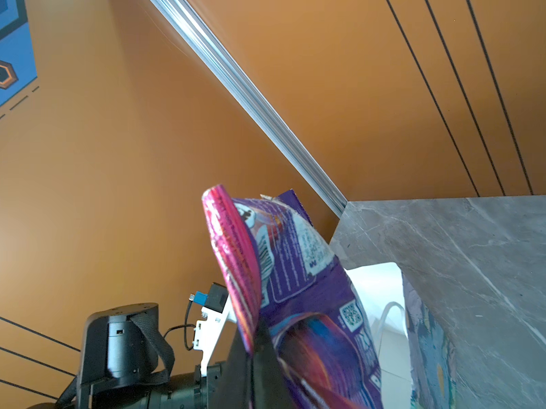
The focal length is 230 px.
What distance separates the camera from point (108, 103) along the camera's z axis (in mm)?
426

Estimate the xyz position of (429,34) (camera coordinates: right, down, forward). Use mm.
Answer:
(225, -231, 353)

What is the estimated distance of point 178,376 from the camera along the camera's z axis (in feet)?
0.790

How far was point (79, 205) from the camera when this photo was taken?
397mm

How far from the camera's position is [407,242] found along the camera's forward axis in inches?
22.69

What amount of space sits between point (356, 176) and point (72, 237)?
68.0cm

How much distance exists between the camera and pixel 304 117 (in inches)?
23.32

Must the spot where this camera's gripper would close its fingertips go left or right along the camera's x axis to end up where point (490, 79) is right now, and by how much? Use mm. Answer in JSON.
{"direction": "right", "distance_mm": 325}

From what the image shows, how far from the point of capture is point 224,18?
0.479 m

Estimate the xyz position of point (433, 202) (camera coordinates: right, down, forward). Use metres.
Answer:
(0.385, -0.005, 0.595)

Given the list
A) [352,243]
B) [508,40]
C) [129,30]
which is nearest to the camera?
[508,40]

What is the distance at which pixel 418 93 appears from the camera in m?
0.424

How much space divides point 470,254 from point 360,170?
11.07 inches

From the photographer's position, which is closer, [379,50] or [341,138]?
[379,50]

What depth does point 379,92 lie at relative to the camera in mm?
455

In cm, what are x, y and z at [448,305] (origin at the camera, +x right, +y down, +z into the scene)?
(31.7, 17.1, 45.4)

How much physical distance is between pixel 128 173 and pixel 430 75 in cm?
57.2

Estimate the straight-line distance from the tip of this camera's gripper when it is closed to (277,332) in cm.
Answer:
1.1

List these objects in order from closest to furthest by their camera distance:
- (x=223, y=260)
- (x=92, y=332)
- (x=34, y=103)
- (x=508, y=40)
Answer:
(x=223, y=260), (x=92, y=332), (x=508, y=40), (x=34, y=103)

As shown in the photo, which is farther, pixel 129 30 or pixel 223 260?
pixel 129 30

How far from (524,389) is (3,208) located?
0.811 metres

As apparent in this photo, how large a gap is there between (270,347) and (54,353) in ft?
1.736

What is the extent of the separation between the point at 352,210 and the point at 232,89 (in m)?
0.495

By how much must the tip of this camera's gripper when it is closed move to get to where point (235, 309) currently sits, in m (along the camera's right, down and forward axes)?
(-0.005, -0.016, -0.018)

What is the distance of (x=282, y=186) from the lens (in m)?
0.678

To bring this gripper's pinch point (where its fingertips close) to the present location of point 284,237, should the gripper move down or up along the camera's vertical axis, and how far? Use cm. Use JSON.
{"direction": "up", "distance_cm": 3.5}
